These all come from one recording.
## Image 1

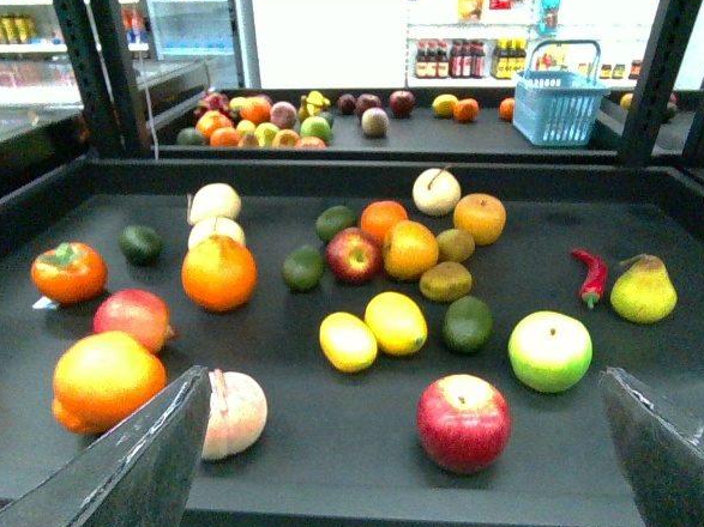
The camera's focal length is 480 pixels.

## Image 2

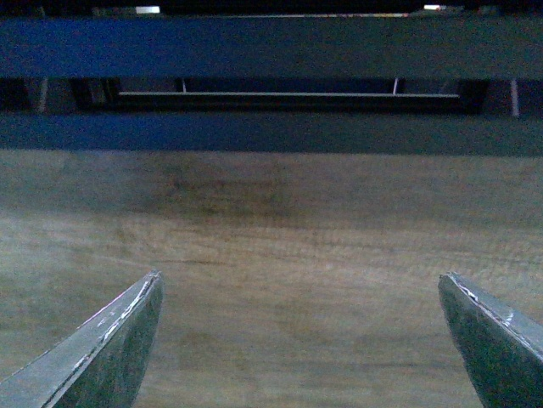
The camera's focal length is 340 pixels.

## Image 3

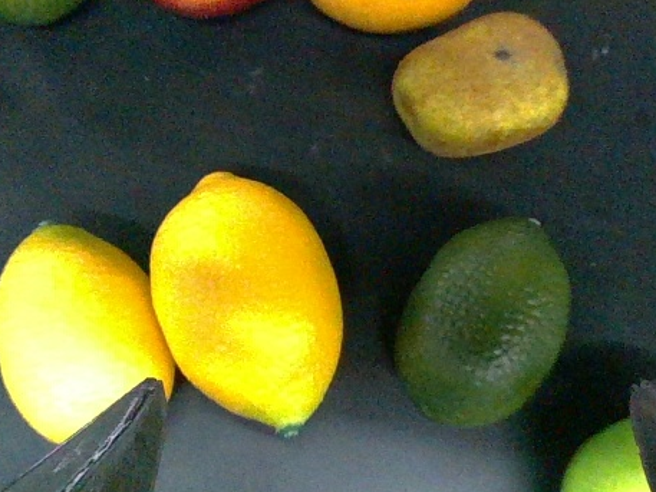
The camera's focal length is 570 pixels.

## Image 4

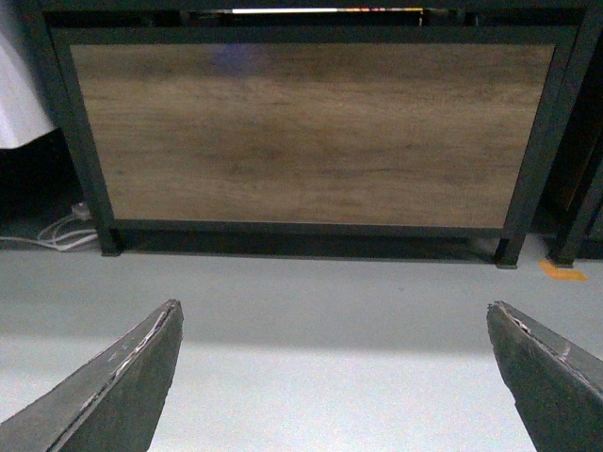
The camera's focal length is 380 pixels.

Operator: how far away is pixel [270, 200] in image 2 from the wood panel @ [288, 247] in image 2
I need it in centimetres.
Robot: About 4.4 centimeters apart.
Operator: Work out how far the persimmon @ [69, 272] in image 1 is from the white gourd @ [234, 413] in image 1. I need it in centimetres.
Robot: My estimate is 39.2 centimeters.
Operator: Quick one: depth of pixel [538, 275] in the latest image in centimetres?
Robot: Estimated at 94.5 centimeters.
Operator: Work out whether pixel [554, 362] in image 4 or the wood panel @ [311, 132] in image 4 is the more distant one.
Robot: The wood panel @ [311, 132] in image 4 is more distant.
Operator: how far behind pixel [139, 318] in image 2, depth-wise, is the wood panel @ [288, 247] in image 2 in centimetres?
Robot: Depth difference is 18.2 centimeters.
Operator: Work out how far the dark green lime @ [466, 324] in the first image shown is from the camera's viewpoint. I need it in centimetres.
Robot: 56.7 centimeters, roughly.
